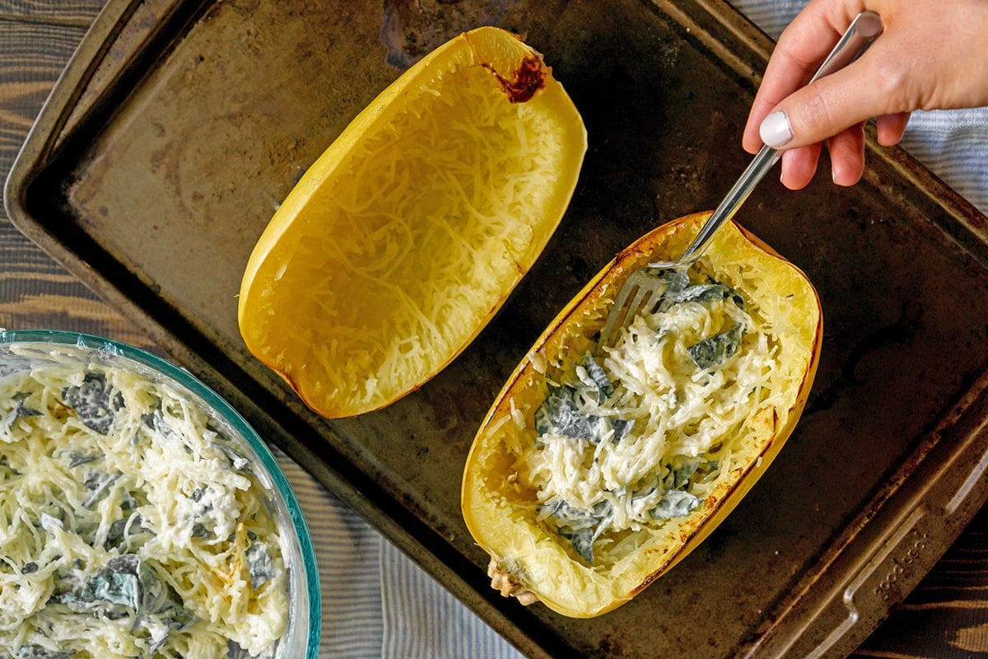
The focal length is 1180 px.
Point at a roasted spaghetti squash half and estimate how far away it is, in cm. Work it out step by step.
Pixel: (640, 421)
Edge pixels: (495, 587), (782, 261)
Size in the image = sqrt((782 - 495)**2 + (587 - 261)**2) = 434 px
Real size ~ 20.1 cm
Depth = focal length * real size / size in the image = 1180 * 20.1 / 434 = 54.6 cm
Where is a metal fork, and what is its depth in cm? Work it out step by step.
Pixel: (765, 159)
Edge pixels: (602, 343), (878, 16)
Size in the image = sqrt((878 - 602)**2 + (343 - 16)**2) = 428 px
Real size ~ 18.9 cm
Depth = focal length * real size / size in the image = 1180 * 18.9 / 428 = 52.1 cm
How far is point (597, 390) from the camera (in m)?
0.55
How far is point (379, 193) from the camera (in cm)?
57.5
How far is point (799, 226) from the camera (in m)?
0.59
